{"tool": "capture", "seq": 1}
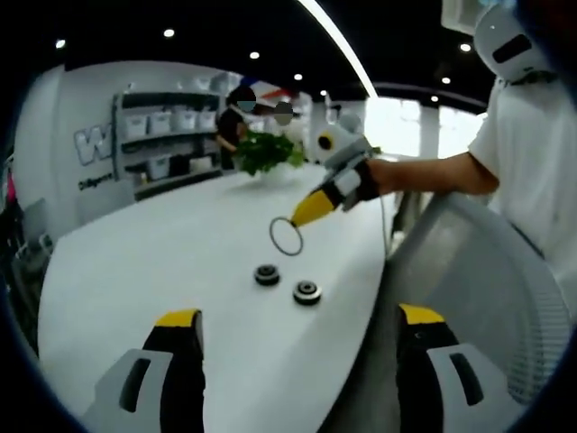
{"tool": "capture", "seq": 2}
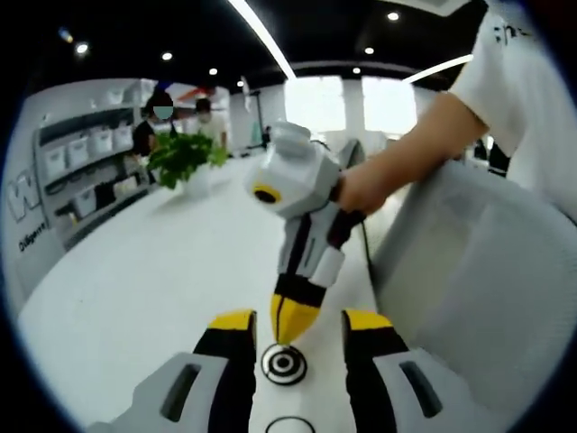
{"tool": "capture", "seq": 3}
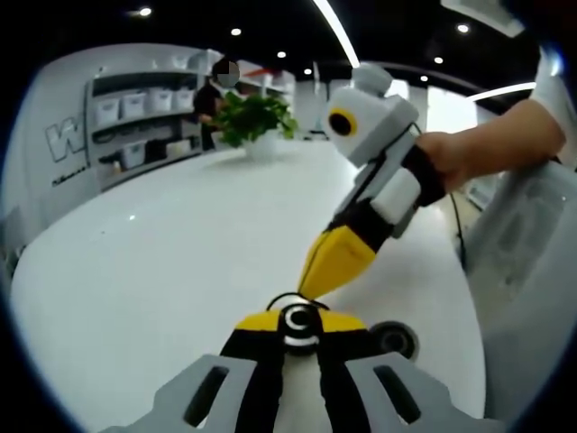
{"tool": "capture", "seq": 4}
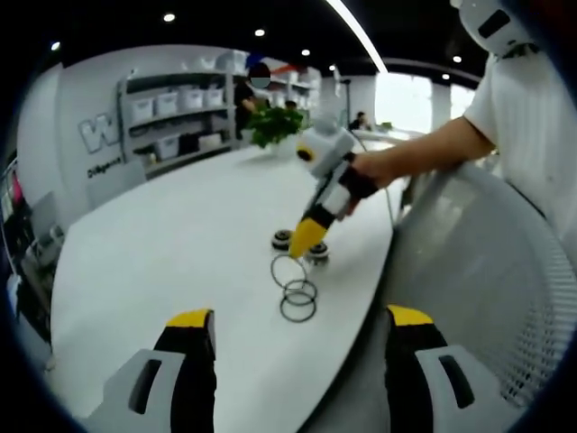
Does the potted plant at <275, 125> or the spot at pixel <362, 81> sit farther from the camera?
spot at pixel <362, 81>
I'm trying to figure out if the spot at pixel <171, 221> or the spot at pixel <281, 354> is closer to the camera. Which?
spot at pixel <281, 354>
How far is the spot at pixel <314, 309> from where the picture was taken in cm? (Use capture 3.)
11.6
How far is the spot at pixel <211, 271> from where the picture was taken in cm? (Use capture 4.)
28.0
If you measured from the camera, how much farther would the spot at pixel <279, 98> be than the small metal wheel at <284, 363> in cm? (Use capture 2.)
432.3
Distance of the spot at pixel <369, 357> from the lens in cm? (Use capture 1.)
18.2
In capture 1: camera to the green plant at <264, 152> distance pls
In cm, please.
85.5
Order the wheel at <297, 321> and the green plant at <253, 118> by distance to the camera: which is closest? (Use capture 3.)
wheel
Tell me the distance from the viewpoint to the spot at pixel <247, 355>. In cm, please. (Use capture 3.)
6.3
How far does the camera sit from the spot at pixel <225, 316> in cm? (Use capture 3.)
13.8
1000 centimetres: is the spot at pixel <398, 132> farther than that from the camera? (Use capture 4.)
No.
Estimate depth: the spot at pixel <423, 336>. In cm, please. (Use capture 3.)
10.9
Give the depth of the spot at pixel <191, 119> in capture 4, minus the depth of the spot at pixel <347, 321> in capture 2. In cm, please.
215.5
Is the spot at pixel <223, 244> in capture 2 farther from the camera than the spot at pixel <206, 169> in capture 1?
No.
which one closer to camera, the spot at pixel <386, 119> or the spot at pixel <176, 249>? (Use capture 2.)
spot at pixel <176, 249>
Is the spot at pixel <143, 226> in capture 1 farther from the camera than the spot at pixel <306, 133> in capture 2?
Yes.
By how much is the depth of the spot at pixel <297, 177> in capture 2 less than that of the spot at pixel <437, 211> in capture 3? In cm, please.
16.5
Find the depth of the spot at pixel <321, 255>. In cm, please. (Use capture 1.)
39.4
